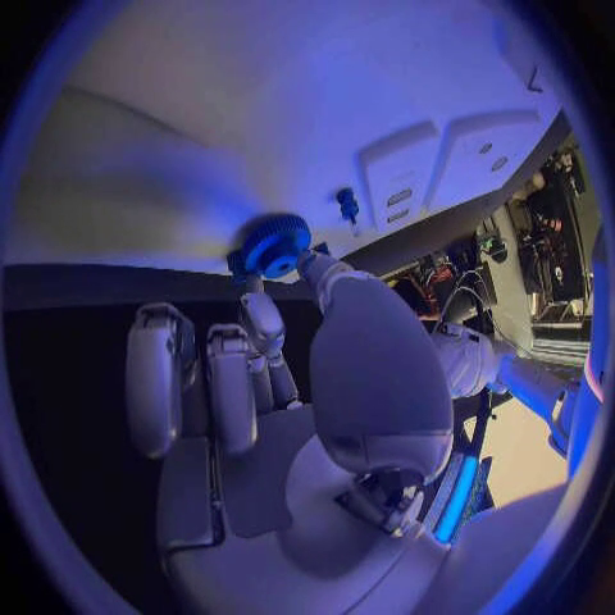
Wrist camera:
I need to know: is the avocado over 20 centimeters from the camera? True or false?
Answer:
No avocado in view
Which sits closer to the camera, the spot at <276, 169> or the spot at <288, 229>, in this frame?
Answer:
The spot at <276, 169>
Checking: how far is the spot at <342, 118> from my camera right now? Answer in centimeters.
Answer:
6.0 centimeters
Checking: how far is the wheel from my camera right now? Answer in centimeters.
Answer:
13.1 centimeters
